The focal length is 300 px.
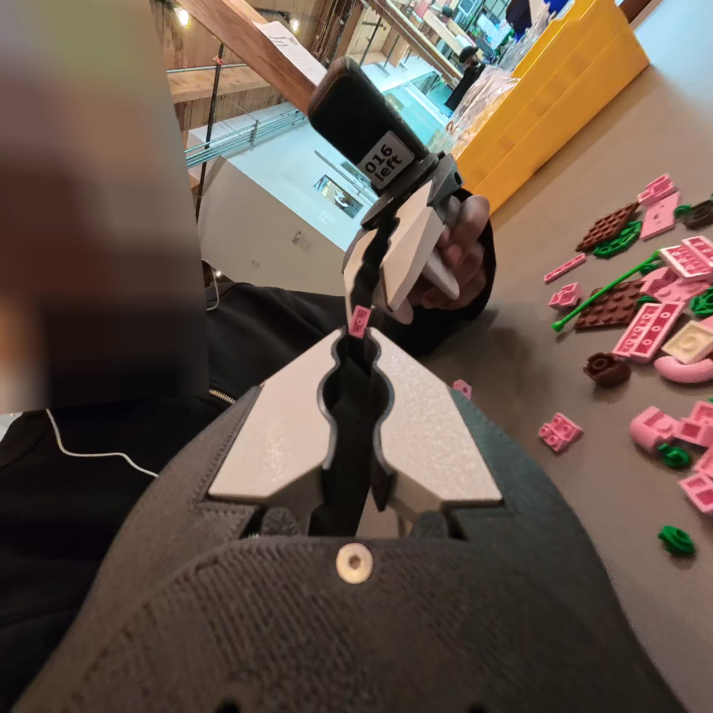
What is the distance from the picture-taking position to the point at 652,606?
0.328 ft

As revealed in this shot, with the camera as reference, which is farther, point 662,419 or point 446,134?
point 446,134

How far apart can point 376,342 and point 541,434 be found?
119mm

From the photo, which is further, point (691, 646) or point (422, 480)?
point (691, 646)

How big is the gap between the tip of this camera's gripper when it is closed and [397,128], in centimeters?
16.3

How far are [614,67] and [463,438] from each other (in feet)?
1.671

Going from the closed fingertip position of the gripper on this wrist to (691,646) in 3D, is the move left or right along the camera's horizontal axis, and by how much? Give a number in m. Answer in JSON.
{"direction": "right", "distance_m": 0.100}

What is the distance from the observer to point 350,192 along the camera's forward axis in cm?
460.9

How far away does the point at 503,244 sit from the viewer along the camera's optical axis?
1.251ft

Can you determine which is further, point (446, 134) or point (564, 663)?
point (446, 134)

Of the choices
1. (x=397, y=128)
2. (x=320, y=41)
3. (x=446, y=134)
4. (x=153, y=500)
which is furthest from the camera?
(x=320, y=41)

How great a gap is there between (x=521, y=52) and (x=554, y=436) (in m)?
2.014

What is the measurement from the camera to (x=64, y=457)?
0.268m

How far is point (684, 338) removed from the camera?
13.4 centimetres

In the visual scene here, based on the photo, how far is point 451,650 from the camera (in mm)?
41

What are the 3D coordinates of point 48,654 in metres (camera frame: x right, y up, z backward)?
(-0.209, -0.202, -0.203)

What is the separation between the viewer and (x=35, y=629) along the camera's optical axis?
20.6 centimetres

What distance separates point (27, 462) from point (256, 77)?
198.91 inches

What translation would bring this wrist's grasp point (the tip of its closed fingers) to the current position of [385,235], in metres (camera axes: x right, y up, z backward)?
(0.022, 0.077, -0.074)

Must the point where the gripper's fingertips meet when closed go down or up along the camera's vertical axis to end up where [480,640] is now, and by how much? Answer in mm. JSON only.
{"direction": "down", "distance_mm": 54}

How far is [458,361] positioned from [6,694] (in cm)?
40.1

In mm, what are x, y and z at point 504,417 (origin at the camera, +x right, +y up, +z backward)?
(102, -42, -206)

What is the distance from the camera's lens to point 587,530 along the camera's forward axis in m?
0.128

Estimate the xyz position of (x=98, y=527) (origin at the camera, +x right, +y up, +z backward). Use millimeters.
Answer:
(-215, -142, -249)

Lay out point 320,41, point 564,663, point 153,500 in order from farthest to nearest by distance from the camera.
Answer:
point 320,41 → point 153,500 → point 564,663

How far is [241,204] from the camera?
12.120 ft

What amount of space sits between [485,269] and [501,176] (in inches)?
11.21
